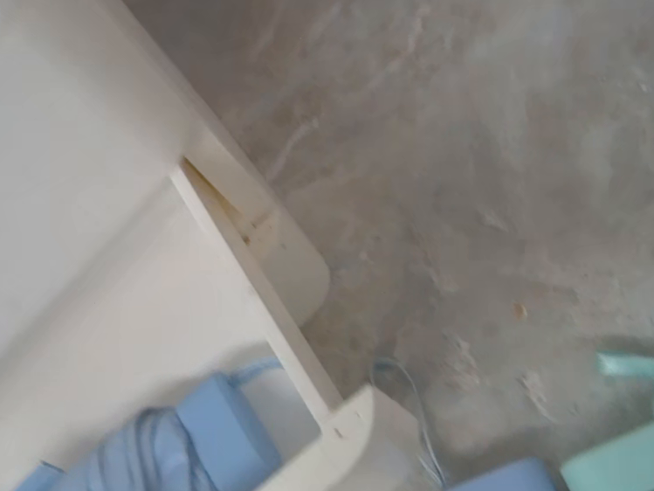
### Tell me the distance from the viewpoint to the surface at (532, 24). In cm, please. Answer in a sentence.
Looking through the camera, the surface at (532, 24) is about 38.2 centimeters away.

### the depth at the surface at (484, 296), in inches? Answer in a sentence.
In this image, the depth of the surface at (484, 296) is roughly 13.0 inches.

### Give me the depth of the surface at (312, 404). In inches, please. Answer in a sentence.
Seen from the camera, the surface at (312, 404) lies at a depth of 7.1 inches.

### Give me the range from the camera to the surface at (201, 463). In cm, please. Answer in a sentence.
From where the picture was taken, the surface at (201, 463) is about 22.8 centimeters away.

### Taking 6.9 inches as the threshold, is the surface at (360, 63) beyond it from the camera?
Yes.

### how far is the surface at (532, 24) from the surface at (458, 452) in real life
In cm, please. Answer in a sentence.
The segment joining the surface at (458, 452) and the surface at (532, 24) has a length of 24.0 centimeters.

